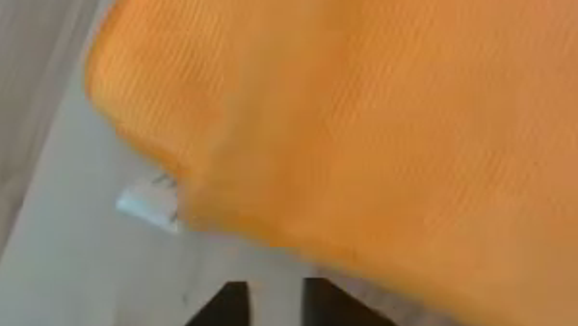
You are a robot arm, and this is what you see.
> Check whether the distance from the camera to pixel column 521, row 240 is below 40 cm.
Yep
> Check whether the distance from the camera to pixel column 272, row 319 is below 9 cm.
Nope
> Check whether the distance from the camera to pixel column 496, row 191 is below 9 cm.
Nope
